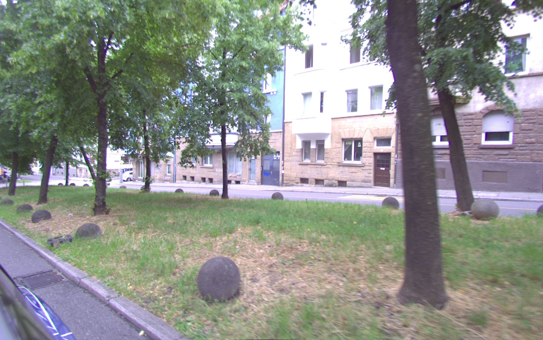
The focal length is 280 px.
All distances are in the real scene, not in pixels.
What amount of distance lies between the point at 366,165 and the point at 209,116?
11748 mm

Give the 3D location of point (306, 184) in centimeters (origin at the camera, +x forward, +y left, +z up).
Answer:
(2111, -294, -111)

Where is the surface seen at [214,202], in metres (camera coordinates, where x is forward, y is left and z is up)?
(10.04, 1.89, -1.15)

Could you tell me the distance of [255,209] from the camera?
8.00 metres

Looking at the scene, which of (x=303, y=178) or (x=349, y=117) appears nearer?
(x=349, y=117)

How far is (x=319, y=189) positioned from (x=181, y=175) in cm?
1877

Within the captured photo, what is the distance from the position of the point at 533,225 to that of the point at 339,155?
14.6 metres

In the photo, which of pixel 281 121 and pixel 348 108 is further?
pixel 281 121

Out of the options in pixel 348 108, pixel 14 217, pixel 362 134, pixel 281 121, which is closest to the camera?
pixel 14 217

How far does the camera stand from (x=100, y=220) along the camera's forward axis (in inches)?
300

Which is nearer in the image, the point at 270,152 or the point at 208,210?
the point at 208,210

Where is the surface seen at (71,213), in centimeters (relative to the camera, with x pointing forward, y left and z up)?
(929, 645, -141)

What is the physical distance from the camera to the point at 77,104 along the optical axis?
8.50 m

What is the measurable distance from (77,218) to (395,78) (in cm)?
882

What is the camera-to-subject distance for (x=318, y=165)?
66.9 ft

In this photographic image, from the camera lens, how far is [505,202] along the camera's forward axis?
34.5 ft

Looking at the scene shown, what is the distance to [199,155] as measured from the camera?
12.8 m

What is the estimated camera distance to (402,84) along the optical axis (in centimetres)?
274

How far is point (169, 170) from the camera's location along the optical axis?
1368 inches

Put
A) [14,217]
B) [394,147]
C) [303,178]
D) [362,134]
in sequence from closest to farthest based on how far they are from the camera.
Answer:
[14,217], [394,147], [362,134], [303,178]

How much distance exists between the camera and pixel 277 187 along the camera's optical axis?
2184 centimetres

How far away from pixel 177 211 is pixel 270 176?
52.6 ft

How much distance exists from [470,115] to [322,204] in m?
11.6
